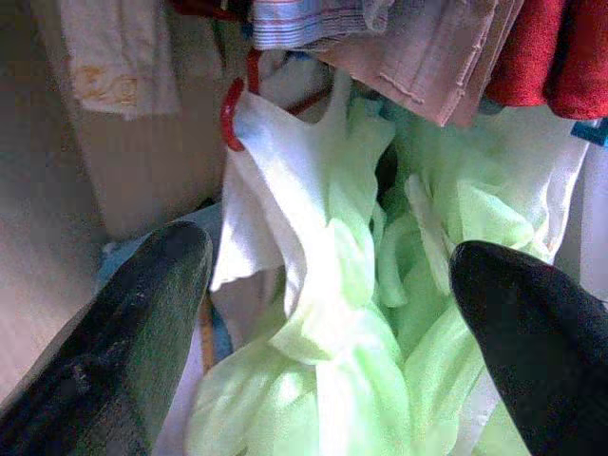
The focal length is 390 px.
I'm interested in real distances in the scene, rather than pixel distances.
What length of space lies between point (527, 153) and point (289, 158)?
0.19 m

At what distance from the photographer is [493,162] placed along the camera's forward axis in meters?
0.31

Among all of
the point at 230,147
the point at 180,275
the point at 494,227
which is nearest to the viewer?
the point at 180,275

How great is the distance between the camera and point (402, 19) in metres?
0.17

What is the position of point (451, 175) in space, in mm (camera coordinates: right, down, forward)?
(130, -48, 344)

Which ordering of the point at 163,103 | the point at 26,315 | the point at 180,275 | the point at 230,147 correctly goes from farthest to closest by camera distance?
the point at 26,315 > the point at 163,103 > the point at 230,147 > the point at 180,275

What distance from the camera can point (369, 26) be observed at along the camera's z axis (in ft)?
0.47

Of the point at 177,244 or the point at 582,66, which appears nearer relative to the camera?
the point at 177,244

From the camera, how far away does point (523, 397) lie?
76 millimetres

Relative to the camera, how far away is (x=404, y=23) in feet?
0.56

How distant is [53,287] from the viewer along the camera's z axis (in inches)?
19.83

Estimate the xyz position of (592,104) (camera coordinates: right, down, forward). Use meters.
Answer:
(0.111, -0.048, 0.149)

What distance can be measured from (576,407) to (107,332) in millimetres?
75

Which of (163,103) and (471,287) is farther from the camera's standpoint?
(163,103)

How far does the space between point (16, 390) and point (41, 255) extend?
20.30 inches

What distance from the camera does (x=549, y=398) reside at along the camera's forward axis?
0.223 ft

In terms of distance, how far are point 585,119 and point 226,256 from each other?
216mm

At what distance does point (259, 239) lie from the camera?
0.27m

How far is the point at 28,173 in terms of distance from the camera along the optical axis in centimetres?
45.9

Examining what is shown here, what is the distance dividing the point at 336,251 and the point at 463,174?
5.66 inches

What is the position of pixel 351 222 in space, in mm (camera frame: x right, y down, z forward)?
(32, -4, 272)

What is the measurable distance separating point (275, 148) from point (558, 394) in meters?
0.18

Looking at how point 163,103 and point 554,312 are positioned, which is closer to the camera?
point 554,312
